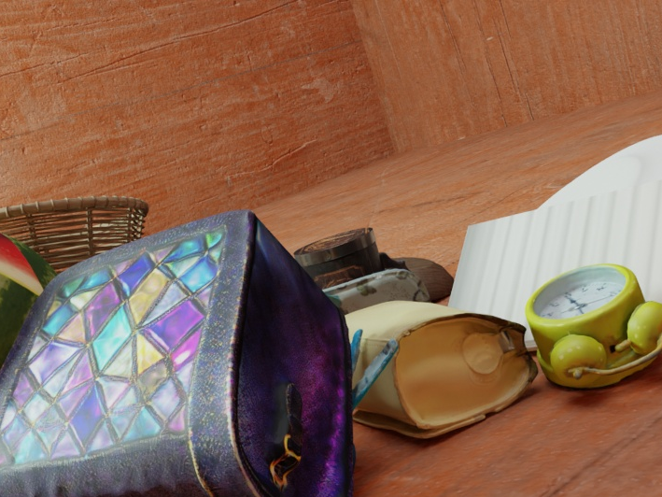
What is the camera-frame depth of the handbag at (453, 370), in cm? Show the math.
Edge pixels: (353, 371), (537, 371)
True size across the view ≈ 13.1 cm
Size in pixels = 537 - 353 = 184 px
Focal length ≈ 860 px
Distance from the camera = focal length × true size / size in pixels = 860 × 13.1 / 184 = 61.2 cm
